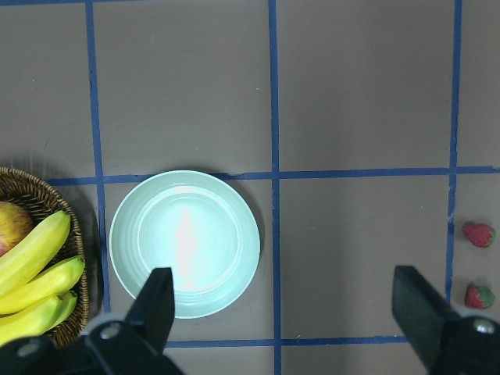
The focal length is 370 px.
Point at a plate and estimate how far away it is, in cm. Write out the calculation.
Location: (183, 220)
Endpoints: (116, 211), (254, 274)
Size in the image = √((254 - 116)² + (274 - 211)²) = 152 px
True size ≈ 19.9 cm
Depth = focal length × true size / size in the image = 370 × 19.9 / 152 = 48.4 cm
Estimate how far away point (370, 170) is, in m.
0.493
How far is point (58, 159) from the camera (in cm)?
49.4
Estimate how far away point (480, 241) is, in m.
0.474
